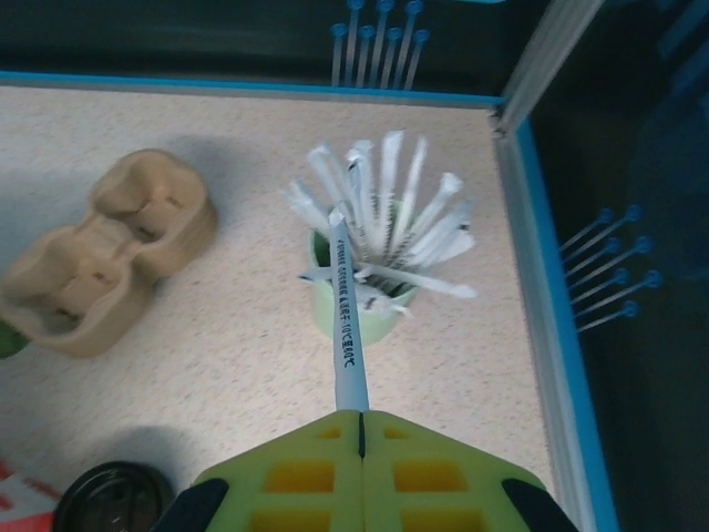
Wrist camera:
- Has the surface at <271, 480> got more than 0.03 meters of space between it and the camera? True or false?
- true
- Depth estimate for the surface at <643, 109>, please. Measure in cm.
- Looks like 43.6 centimeters.
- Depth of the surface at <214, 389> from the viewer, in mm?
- Around 463 millimeters.
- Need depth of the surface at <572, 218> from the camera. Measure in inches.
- Somewhere near 21.7 inches.
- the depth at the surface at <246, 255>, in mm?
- I'd say 525 millimeters.
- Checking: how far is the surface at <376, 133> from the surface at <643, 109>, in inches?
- Looks like 12.6 inches.
